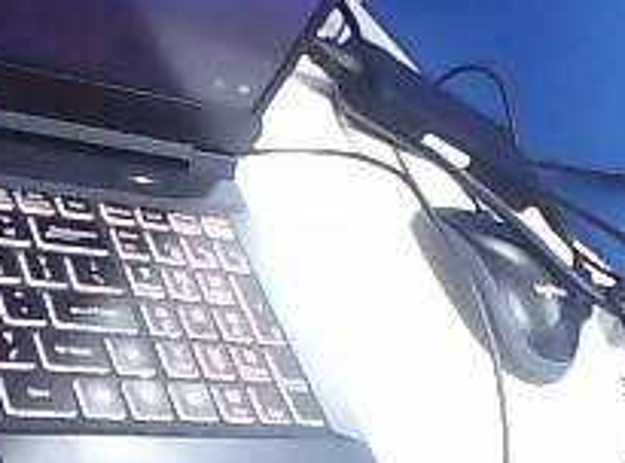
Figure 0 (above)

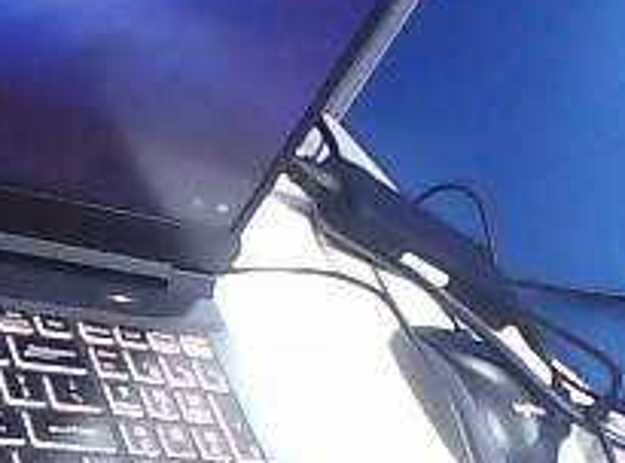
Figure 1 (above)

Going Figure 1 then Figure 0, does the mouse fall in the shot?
No
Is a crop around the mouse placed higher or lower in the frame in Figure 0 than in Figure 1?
Higher
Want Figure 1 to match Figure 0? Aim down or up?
Down
